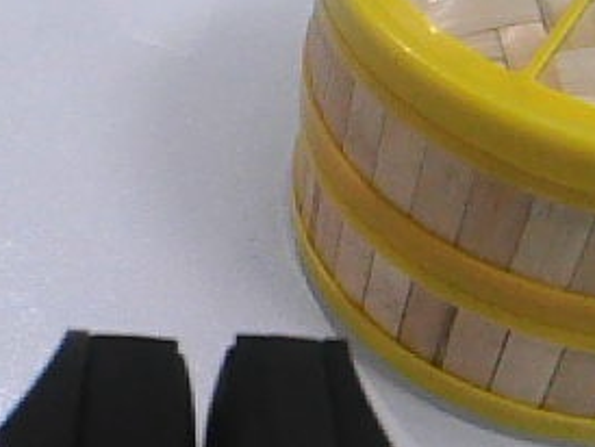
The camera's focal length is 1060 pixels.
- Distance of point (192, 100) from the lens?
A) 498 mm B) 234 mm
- A
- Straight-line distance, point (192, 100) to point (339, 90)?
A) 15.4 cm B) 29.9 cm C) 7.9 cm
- A
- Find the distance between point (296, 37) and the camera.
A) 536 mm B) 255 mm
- A
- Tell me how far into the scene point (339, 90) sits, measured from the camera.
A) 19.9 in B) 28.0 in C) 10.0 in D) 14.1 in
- D
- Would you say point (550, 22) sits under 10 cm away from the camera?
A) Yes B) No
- B
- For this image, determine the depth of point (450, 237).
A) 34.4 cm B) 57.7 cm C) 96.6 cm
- A
